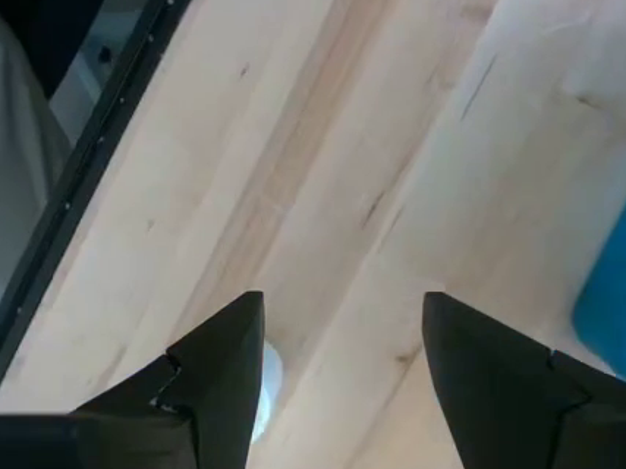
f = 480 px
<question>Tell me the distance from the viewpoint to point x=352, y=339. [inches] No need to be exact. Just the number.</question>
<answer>9</answer>
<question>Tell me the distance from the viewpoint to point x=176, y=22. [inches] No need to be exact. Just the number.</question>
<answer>10</answer>
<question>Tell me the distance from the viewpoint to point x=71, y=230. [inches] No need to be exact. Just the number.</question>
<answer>10</answer>
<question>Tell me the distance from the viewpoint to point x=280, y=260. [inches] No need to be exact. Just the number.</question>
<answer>9</answer>
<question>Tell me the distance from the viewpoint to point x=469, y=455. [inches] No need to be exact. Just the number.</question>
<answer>3</answer>
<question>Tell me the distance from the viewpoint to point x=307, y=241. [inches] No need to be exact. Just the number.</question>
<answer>9</answer>
